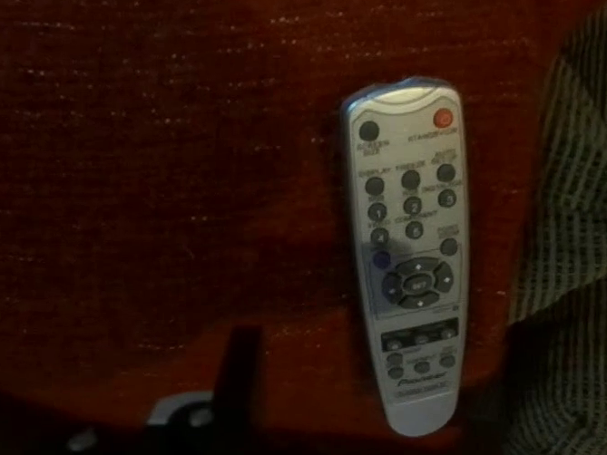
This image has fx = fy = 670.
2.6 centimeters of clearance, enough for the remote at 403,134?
no
